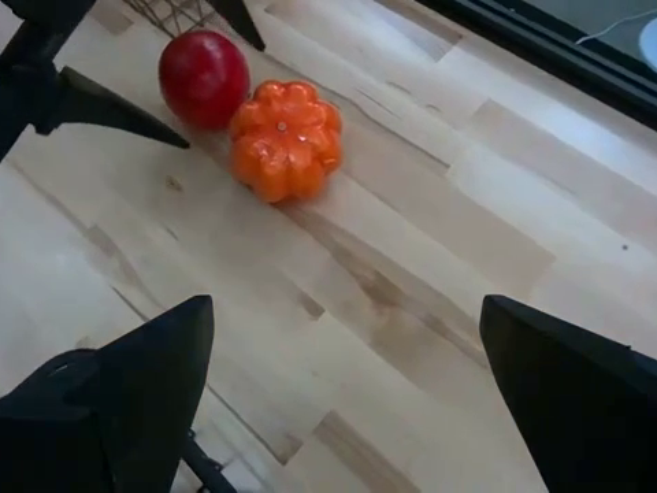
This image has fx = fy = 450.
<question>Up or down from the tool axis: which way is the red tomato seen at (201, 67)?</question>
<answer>You'd move up.</answer>
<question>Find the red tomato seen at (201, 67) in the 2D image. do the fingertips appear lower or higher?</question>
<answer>In the 2D image, the fingertips appear lower than the red tomato seen at (201, 67).</answer>
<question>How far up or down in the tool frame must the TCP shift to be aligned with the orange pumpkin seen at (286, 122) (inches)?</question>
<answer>The gripper should go 1.1 in up.</answer>
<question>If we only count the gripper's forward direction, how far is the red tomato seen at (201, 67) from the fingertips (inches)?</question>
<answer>9.7 in from the fingertips.</answer>
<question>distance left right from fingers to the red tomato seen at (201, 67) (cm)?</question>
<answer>My estimate is 9.3 cm left.</answer>
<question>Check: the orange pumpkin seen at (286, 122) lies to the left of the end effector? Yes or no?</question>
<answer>Yes.</answer>
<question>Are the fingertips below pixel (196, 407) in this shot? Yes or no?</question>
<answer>No.</answer>
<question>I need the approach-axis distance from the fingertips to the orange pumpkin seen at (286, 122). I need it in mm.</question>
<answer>199 mm forward.</answer>
